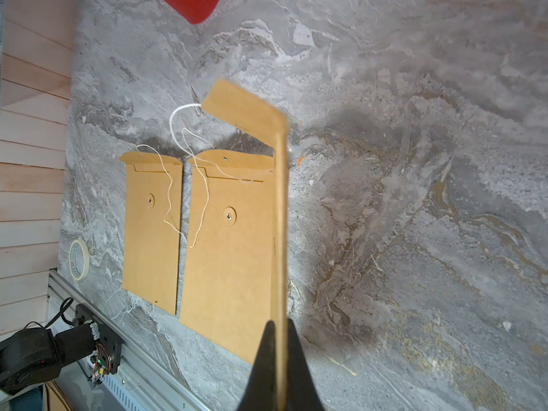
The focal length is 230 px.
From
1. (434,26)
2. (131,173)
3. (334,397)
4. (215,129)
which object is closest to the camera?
(434,26)

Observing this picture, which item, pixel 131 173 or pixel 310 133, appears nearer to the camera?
pixel 310 133

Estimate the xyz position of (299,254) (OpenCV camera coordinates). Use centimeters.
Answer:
(3.1, 5.5, 27.7)

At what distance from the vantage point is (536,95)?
0.171 meters

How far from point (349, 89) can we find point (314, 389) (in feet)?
0.845

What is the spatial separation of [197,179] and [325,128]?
0.214 metres

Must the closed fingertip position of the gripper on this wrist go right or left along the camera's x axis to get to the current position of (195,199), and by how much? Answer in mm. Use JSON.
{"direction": "left", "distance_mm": 127}

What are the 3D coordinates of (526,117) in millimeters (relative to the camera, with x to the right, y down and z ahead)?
(200, -65, 174)

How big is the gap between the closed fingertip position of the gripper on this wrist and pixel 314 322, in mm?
191

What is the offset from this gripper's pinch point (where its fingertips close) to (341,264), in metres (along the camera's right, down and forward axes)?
(0.071, 0.010, 0.153)

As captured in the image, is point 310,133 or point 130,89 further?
point 130,89

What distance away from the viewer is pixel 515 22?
178 mm

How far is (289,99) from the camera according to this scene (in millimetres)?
286

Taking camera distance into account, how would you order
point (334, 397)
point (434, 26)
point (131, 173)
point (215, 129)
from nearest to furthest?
point (434, 26), point (334, 397), point (215, 129), point (131, 173)

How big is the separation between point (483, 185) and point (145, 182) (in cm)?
49.1

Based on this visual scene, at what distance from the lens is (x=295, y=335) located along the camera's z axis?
0.085 meters

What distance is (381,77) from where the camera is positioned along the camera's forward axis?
0.754 ft

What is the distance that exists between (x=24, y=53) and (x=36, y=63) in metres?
0.025

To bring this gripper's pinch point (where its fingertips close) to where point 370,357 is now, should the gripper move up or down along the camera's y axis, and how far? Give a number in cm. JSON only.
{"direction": "down", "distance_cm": 9.6}

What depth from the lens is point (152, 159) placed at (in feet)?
1.342

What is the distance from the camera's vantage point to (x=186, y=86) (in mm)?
388

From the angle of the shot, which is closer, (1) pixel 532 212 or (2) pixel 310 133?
(1) pixel 532 212

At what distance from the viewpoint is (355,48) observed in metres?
0.244

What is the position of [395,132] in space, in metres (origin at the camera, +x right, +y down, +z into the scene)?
(0.121, -0.067, 0.223)

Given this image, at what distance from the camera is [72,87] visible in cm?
63.4

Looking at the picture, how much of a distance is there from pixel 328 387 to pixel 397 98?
0.296 metres

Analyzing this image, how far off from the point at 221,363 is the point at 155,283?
0.592 ft
